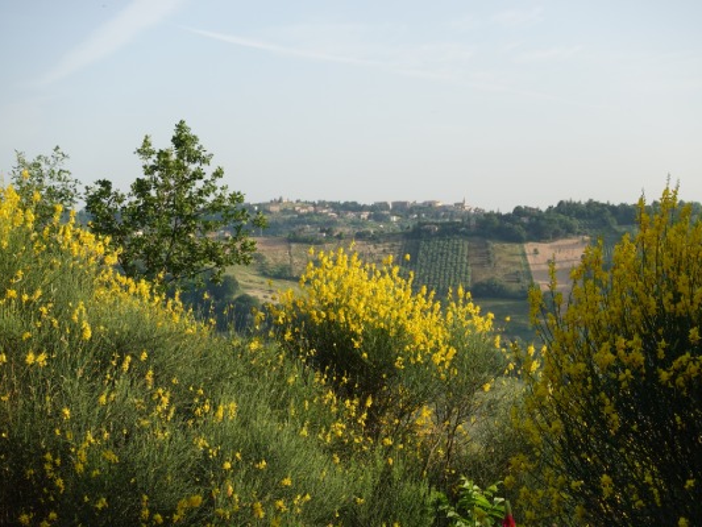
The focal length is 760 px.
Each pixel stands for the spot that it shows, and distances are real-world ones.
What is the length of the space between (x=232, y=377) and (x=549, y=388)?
14.1ft

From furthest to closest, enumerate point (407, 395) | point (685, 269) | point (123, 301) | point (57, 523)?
point (407, 395)
point (123, 301)
point (57, 523)
point (685, 269)

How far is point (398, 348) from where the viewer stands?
10765mm

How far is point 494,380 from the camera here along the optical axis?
39.8 feet

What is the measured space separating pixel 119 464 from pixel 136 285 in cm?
413

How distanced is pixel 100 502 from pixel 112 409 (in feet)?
3.47

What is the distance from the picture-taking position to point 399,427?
11.3 m

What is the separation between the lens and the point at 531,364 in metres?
4.78

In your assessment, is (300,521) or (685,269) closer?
(685,269)

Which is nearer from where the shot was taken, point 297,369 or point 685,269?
point 685,269

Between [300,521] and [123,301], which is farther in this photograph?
[123,301]

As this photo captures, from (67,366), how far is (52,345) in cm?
66

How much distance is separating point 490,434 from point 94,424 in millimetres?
7677

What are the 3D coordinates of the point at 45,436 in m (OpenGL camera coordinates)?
(-2.31, -1.31, -5.77)

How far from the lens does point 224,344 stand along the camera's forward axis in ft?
29.5

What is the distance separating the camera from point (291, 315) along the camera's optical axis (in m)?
11.4

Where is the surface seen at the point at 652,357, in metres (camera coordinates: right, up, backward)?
(1.71, -0.54, -4.30)

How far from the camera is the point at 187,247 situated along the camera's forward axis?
16.2m

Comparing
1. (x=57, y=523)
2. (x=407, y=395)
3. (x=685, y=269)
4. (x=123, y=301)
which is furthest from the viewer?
(x=407, y=395)

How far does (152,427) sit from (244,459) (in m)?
0.79

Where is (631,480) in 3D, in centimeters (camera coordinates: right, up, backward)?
(160, -123, -430)

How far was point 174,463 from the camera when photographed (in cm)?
565

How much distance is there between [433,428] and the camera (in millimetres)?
11873
